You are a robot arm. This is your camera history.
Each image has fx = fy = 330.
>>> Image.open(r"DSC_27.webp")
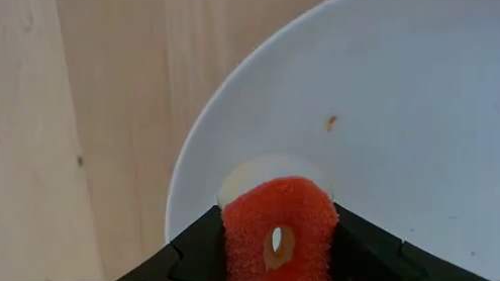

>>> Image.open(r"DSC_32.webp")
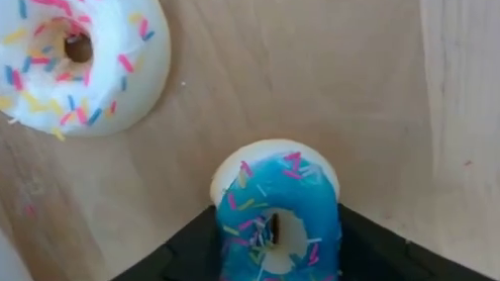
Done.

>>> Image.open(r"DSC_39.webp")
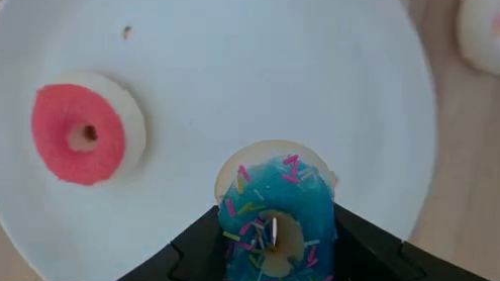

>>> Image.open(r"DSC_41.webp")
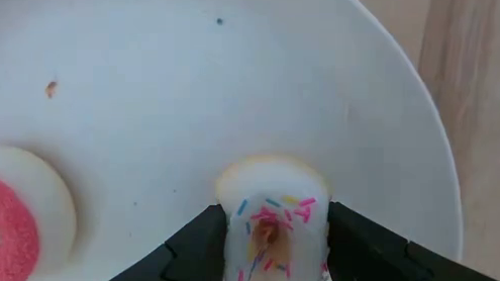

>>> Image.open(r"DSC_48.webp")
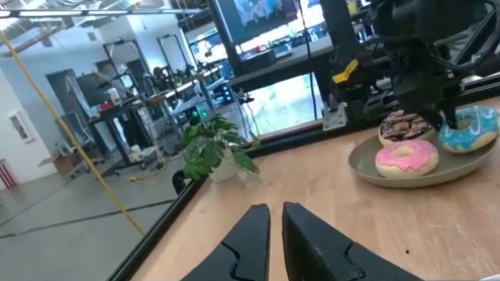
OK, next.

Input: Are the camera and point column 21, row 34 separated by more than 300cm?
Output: Yes
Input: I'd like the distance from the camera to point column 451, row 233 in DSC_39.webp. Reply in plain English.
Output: The distance between the lens and point column 451, row 233 in DSC_39.webp is 17.1cm.
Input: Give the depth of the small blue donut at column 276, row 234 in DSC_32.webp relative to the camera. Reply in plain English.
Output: The range from the camera to the small blue donut at column 276, row 234 in DSC_32.webp is 9.2cm.
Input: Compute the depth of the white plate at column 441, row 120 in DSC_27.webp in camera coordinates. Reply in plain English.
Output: The picture puts the white plate at column 441, row 120 in DSC_27.webp at a depth of 10.9cm.
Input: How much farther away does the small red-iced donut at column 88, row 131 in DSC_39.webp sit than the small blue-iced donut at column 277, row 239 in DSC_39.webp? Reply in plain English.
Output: Along the optical axis, the small red-iced donut at column 88, row 131 in DSC_39.webp is offset behind the small blue-iced donut at column 277, row 239 in DSC_39.webp by 5.1cm.
